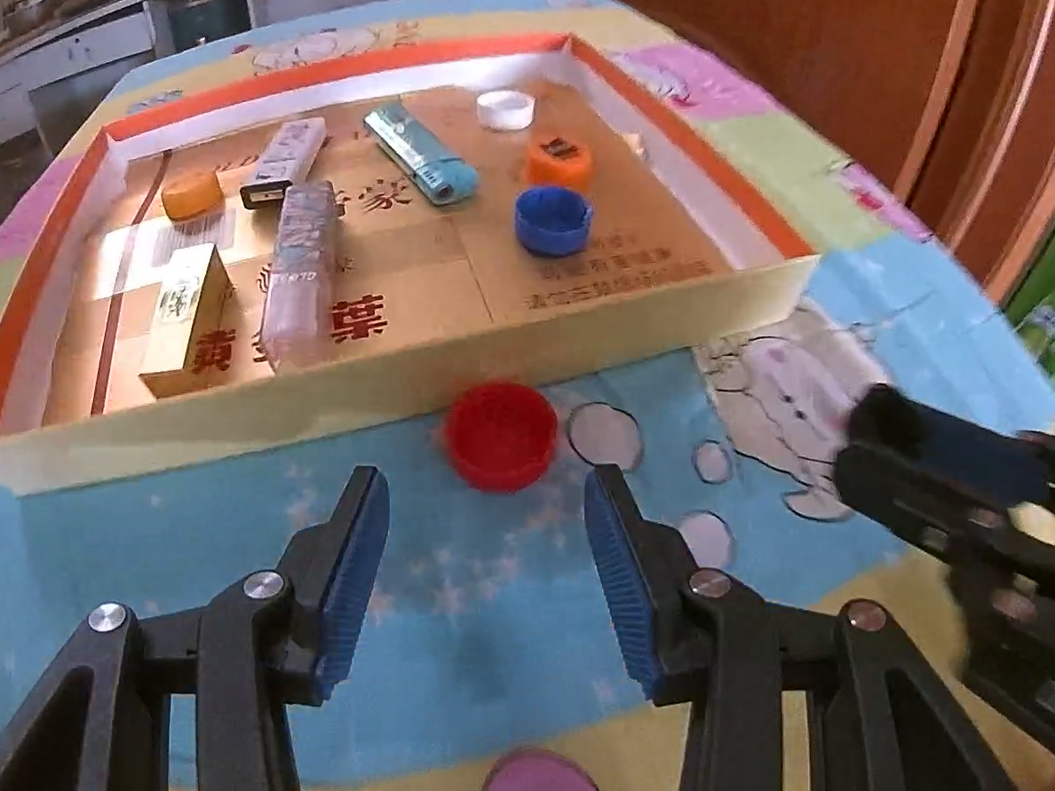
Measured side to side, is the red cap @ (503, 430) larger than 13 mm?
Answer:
Yes
